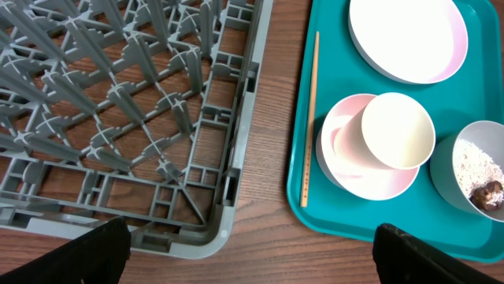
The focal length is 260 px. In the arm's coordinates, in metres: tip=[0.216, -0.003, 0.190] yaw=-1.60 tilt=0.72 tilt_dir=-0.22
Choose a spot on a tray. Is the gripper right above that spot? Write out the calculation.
Tray: pixel (461, 101)
Going straight down, the gripper lands at: (229, 220)
Error right in the picture: about 0.344 m
Error up in the picture: about 0.163 m
Picture right, in the arm's axes = (cos(yaw), sin(yaw)) = (cos(-1.60), sin(-1.60)) = (-0.029, -1.000)
Picture up, in the arm's axes = (-sin(yaw), cos(yaw)) = (1.000, -0.029)
Move = error right * picture right + error up * picture up = 0.344 * (-0.029, -1.000) + 0.163 * (1.000, -0.029) = (0.153, -0.349) m
Goal = tip + move = (0.216, -0.003) + (0.153, -0.349) = (0.369, -0.352) m
Distance to move = sqrt(0.153^2 + (-0.349)^2) = 0.381 m
Lined up (within 0.02 m)? 0.381 >= 0.02, so no
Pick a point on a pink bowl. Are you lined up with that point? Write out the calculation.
Pink bowl: pixel (379, 184)
Going straight down, the gripper lands at: (229, 220)
Error right in the picture: about 0.172 m
Error up in the picture: about 0.035 m
Picture right, in the arm's axes = (cos(yaw), sin(yaw)) = (cos(-1.60), sin(-1.60)) = (-0.029, -1.000)
Picture up, in the arm's axes = (-sin(yaw), cos(yaw)) = (1.000, -0.029)
Move = error right * picture right + error up * picture up = 0.172 * (-0.029, -1.000) + 0.035 * (1.000, -0.029) = (0.030, -0.173) m
Goal = tip + move = (0.216, -0.003) + (0.030, -0.173) = (0.246, -0.176) m
Distance to move = sqrt(0.030^2 + (-0.173)^2) = 0.176 m
Lined up (within 0.02 m)? 0.176 >= 0.02, so no
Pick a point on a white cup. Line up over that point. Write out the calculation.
White cup: pixel (386, 140)
Going straight down, the gripper lands at: (229, 220)
Error right in the picture: about 0.146 m
Error up in the picture: about 0.070 m
Picture right, in the arm's axes = (cos(yaw), sin(yaw)) = (cos(-1.60), sin(-1.60)) = (-0.029, -1.000)
Picture up, in the arm's axes = (-sin(yaw), cos(yaw)) = (1.000, -0.029)
Move = error right * picture right + error up * picture up = 0.146 * (-0.029, -1.000) + 0.070 * (1.000, -0.029) = (0.066, -0.148) m
Goal = tip + move = (0.216, -0.003) + (0.066, -0.148) = (0.282, -0.151) m
Distance to move = sqrt(0.066^2 + (-0.148)^2) = 0.162 m
Already lined up (within 0.02 m)? 0.162 >= 0.02, so no
